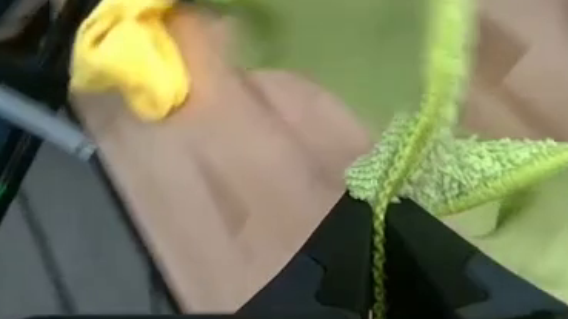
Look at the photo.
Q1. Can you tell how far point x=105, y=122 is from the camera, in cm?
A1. 65.2 cm.

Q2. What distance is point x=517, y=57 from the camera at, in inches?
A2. 12.9 in.

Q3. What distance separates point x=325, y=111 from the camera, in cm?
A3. 43.2 cm.

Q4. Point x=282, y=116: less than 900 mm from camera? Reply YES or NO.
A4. YES.

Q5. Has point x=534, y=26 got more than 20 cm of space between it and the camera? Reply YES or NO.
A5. YES.

